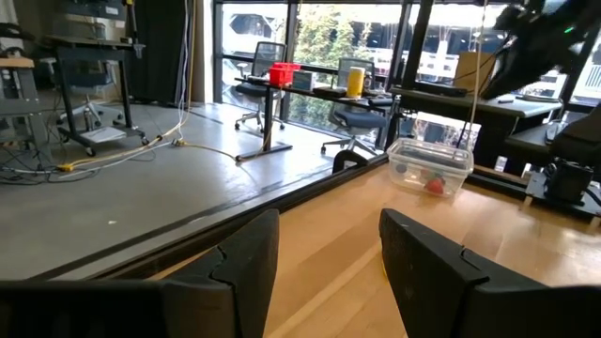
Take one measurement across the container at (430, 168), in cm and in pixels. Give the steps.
Physical span ≈ 14.8 cm
Edges: (389, 159), (467, 176)
Span in the image = √((467 − 389)² + (176 − 159)²) = 80 px
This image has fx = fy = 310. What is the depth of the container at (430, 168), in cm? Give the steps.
Distance from the camera = focal length × physical span ÷ span in the image = 310 × 14.8 ÷ 80 = 57.4 cm
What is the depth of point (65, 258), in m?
1.495
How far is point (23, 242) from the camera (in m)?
1.567
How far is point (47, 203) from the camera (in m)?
1.942
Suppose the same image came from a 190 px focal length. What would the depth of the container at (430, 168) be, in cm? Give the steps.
Distance from the camera = focal length × physical span ÷ span in the image = 190 × 14.8 ÷ 80 = 35.1 cm
